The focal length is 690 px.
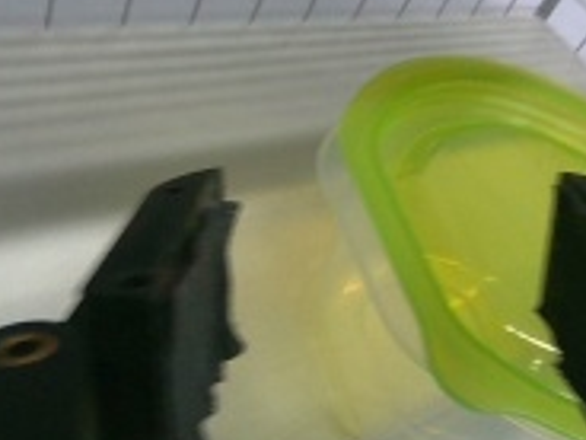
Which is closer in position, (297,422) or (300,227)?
(297,422)

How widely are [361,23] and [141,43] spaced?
0.329 feet

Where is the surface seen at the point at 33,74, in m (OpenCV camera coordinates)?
(-0.076, -0.043, 0.206)

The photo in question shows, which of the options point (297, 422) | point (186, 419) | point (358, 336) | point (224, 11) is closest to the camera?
point (186, 419)

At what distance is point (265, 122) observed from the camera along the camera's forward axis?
0.228 m

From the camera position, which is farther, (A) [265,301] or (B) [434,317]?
(A) [265,301]

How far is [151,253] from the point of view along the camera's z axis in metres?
0.083

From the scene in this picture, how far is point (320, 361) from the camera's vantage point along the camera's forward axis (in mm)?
178

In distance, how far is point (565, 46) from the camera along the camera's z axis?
34.8cm

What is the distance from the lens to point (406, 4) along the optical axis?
0.309 meters

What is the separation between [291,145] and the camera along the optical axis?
0.742 feet

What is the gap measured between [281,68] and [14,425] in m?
0.203

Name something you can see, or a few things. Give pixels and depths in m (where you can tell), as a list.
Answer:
- tub [383,361]: 0.186 m
- lid [479,189]

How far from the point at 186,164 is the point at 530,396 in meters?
0.128

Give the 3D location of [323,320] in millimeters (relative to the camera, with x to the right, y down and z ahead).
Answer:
(8, 27, 187)

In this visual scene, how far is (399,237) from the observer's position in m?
0.118

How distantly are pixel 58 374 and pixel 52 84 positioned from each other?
15.5 centimetres

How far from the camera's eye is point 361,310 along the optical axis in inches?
7.63
